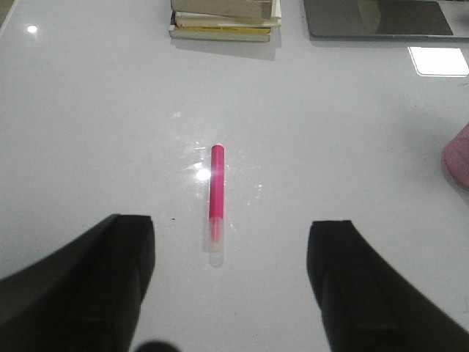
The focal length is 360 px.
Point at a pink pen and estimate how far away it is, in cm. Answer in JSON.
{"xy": [217, 177], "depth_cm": 41.3}
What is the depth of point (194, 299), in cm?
35.1
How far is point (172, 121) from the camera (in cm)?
46.7
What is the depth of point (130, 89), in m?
0.495
